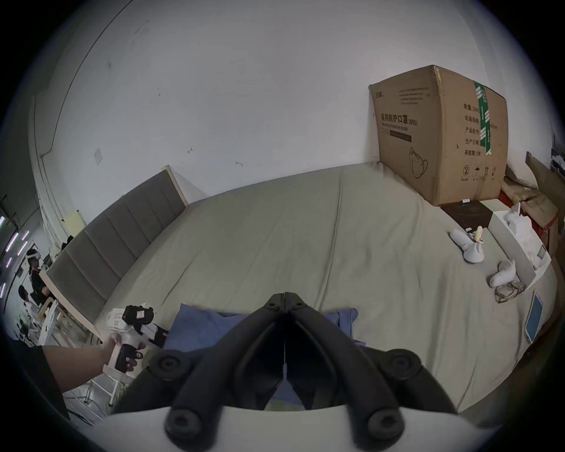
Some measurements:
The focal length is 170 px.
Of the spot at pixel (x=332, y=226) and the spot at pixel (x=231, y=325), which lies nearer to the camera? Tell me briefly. The closer one is the spot at pixel (x=231, y=325).
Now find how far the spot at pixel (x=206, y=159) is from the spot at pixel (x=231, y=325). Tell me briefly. That's roughly 111.3 cm.
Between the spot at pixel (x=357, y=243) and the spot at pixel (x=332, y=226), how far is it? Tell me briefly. About 11.5 cm, straight-line.
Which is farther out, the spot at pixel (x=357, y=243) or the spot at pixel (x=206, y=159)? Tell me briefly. I think the spot at pixel (x=206, y=159).
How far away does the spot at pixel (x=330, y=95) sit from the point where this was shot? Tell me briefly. Approximately 75.9 cm.
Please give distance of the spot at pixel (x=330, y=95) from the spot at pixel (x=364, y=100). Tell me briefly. About 21.2 cm apart.
